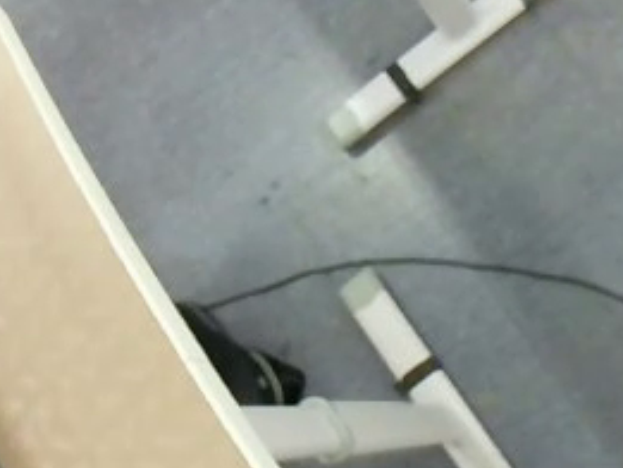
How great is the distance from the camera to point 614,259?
44.18 inches

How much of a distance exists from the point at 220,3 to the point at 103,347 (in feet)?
3.970

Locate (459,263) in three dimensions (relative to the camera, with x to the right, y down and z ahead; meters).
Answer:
(0.208, 0.042, 1.216)

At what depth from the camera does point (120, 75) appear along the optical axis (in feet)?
5.093

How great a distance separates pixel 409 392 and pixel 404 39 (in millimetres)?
539

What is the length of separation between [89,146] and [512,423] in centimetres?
89.5

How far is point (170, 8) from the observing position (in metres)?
1.533

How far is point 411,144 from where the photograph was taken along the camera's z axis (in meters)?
1.282

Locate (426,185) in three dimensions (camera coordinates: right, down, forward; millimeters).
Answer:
(166, -72, 1260)

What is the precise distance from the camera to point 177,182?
1.449 metres

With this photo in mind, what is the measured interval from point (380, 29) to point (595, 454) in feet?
2.363

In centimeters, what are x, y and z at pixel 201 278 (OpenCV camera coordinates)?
(-17.8, 6.9, 139.4)

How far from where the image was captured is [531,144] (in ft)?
3.945

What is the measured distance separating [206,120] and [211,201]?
0.142 meters

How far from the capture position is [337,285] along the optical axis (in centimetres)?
129.1

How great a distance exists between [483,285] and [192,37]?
68.7cm

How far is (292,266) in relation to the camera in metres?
1.328

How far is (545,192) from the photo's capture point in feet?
3.874
